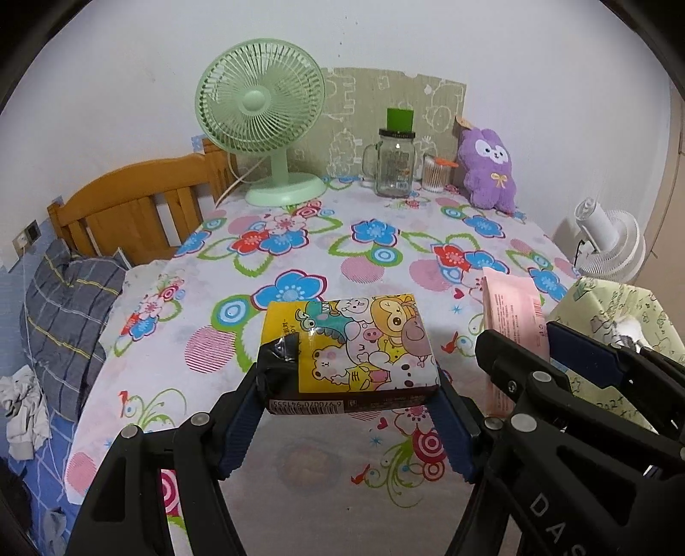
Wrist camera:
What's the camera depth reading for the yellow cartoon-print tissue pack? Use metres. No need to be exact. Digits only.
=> 0.10
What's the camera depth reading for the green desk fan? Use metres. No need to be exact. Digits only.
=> 0.29
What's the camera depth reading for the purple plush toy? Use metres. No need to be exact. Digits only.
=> 0.47
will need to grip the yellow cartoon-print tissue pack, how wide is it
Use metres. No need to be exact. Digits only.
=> 0.05
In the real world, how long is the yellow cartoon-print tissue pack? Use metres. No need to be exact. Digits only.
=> 0.07
